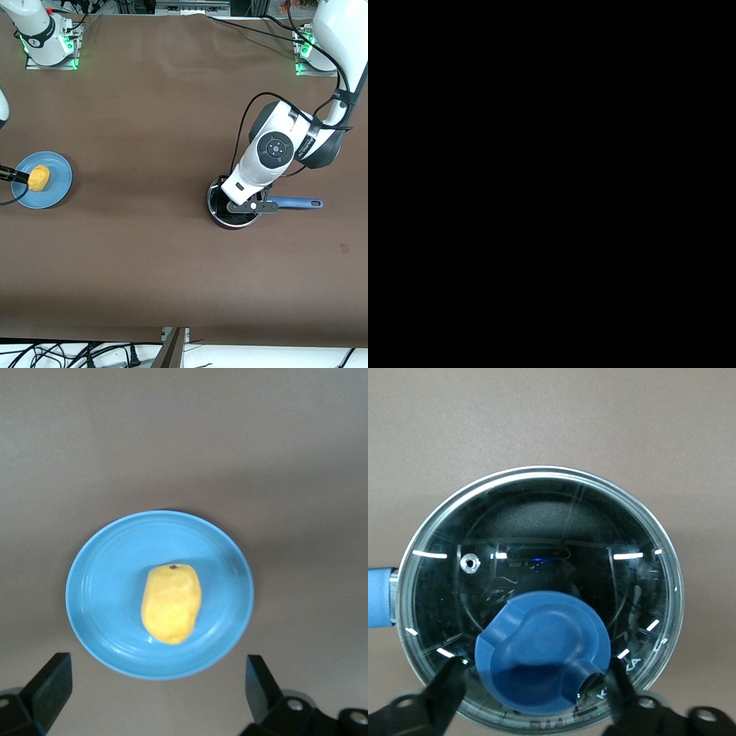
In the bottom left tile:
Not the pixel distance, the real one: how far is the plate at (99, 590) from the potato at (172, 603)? 8.8 centimeters.
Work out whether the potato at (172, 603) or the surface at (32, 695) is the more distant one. The potato at (172, 603).
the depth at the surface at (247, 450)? 29.7 centimeters.
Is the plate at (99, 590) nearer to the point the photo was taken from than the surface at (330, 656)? Yep.
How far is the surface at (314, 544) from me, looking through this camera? 33.1 centimeters.
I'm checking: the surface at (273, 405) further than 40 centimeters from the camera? Nope.
